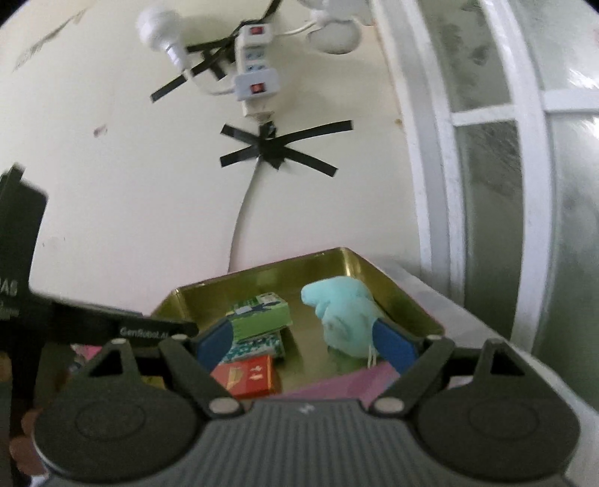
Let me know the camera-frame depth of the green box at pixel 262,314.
320 mm
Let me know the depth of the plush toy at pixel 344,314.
262 mm
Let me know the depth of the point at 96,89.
342 mm
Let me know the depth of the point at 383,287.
321 mm
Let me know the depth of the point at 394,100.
442 mm
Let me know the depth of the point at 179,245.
463 mm
